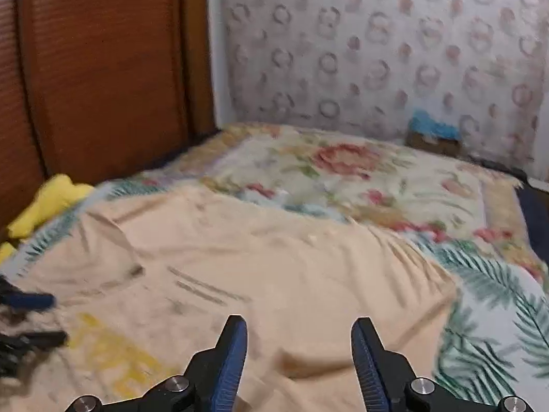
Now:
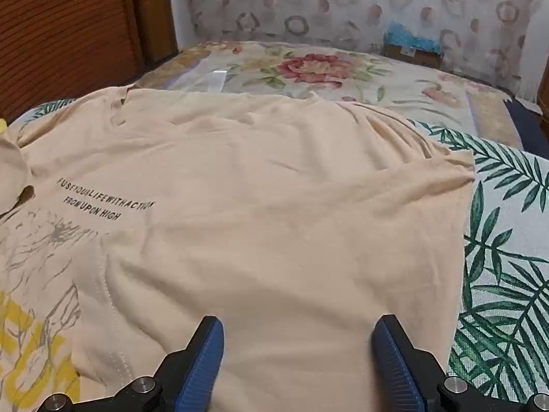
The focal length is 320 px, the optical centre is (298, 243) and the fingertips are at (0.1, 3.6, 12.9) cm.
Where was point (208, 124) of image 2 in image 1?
[280, 241]
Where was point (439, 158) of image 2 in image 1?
[435, 281]
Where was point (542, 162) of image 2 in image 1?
[513, 269]
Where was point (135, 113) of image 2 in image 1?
[219, 219]
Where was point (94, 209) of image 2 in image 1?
[204, 295]
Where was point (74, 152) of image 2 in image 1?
[174, 244]
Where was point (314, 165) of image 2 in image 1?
[353, 282]
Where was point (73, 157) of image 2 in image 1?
[174, 249]
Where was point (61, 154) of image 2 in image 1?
[162, 244]
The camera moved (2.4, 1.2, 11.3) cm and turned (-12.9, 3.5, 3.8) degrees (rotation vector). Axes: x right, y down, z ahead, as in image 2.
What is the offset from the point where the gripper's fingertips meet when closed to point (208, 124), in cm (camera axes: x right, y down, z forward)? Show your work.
In image 1: (280, 241)
Lens distortion: too large to triangulate
Depth by eye ≈ 22.2 cm
Right of the camera ≈ -6.8 cm
Down from the camera ≈ -8.9 cm
Offset = (right, down, depth) − fingertips = (-6.8, -8.9, 22.2) − (0.1, 3.6, 12.9) = (-6.9, -12.5, 9.3) cm
Between the fingers? no
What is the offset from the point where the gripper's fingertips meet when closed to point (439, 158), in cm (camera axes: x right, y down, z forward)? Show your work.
In image 1: (435, 281)
Lens distortion: too large to triangulate
Depth by eye ≈ 18.6 cm
Right of the camera ≈ 9.1 cm
Down from the camera ≈ -5.4 cm
Offset = (right, down, depth) − fingertips = (9.1, -5.4, 18.6) − (0.1, 3.6, 12.9) = (9.0, -9.0, 5.7) cm
Between the fingers? no
